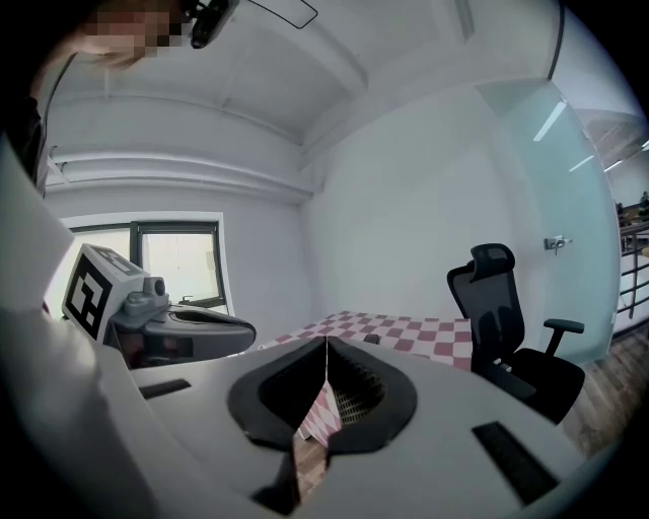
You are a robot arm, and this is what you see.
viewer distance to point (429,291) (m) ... 1.11
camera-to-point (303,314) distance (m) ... 1.89
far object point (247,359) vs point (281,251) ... point (281,251)
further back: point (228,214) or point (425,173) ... point (228,214)
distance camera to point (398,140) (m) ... 1.12
